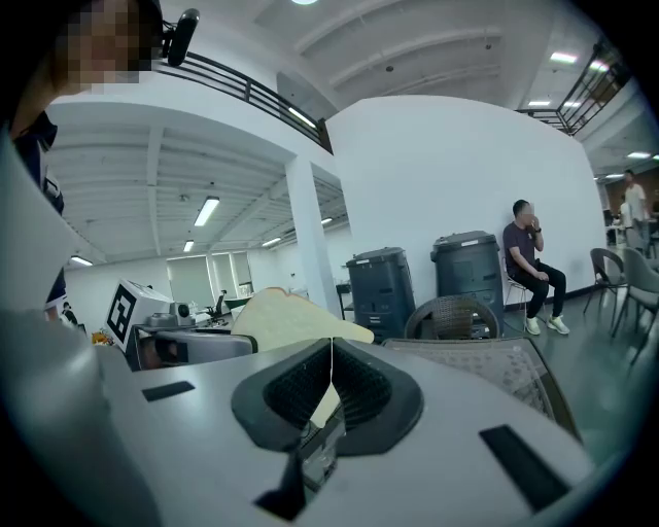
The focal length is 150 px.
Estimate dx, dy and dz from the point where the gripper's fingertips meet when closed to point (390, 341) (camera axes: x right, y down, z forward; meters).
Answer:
(0.283, 0.306, 0.537)

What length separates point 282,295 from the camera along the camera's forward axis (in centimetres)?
16.1

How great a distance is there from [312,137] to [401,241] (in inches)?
92.58

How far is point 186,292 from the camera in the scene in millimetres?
3858

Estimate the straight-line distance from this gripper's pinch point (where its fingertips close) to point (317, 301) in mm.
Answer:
1634

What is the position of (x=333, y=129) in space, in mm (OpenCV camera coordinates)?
(48, -2493, 2373)

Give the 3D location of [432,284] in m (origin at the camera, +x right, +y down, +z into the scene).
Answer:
(1.356, 0.288, 1.836)

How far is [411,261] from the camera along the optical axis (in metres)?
1.976

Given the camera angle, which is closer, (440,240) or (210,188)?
(440,240)

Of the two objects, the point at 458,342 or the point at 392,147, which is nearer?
the point at 458,342

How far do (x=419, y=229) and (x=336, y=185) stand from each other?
161.2 cm

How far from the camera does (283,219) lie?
446.6cm

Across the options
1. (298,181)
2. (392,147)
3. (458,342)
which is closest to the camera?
(458,342)

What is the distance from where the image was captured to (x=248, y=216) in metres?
3.147

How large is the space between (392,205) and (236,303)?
5239 millimetres

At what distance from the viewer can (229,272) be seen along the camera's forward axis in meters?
4.636

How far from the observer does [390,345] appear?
0.616 m

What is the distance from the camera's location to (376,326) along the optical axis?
145.1 cm

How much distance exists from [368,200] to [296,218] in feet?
3.794

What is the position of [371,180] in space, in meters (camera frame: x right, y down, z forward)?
(0.610, -1.237, 2.138)

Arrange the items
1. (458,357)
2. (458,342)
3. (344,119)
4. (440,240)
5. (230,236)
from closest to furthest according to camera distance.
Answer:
(458,357)
(458,342)
(440,240)
(344,119)
(230,236)

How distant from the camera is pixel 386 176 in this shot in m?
2.004

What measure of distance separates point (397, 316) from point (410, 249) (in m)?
1.028

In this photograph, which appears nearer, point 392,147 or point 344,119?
point 392,147

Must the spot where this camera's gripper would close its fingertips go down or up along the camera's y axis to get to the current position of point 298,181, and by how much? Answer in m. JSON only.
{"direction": "up", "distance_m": 0.996}

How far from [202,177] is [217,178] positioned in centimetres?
23.3

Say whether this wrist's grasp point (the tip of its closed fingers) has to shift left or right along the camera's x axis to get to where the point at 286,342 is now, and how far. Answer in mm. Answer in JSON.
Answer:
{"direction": "left", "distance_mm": 36}
